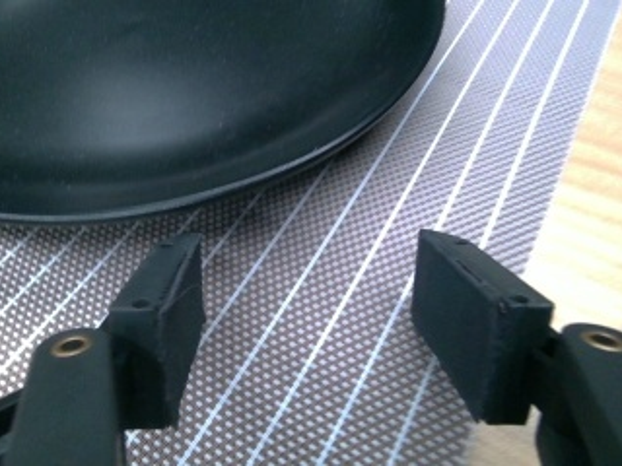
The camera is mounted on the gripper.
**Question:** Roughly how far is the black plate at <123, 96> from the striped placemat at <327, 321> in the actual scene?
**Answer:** The actual distance between the black plate at <123, 96> and the striped placemat at <327, 321> is close to 4.3 inches.

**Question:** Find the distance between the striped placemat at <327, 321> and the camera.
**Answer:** From the viewpoint of this photo, the striped placemat at <327, 321> is 4.5 inches away.

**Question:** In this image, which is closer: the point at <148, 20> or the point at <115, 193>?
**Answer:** Comparing how far the point at <148, 20> and the point at <115, 193> are from the camera, the nearer is the point at <115, 193>.

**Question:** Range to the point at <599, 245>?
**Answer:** In this image, the depth of the point at <599, 245> is roughly 5.2 inches.

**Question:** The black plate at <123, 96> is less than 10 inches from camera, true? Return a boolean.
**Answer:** True

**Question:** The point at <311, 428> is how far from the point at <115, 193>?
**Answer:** As the crow flies, the point at <115, 193> to the point at <311, 428> is 3.2 inches.

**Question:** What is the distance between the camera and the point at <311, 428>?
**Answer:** The camera depth at the point at <311, 428> is 3.9 inches.

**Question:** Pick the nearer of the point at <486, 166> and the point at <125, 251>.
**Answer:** Looking at the point at <486, 166> and the point at <125, 251>, the camera sits closer to the point at <125, 251>.

